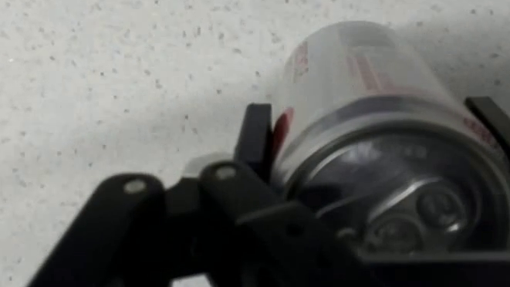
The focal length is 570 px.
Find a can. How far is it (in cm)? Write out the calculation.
Position in the image: (391, 160)
Opposite edges: (274, 138), (493, 138)
Size in pixels = 493 - 274 = 219 px
Actual size ≈ 5.2 cm
Depth = focal length × actual size / size in pixels = 570 × 5.2 / 219 = 13.5 cm
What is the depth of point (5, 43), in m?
0.268
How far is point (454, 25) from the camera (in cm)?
26.2
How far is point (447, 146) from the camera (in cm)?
12.6
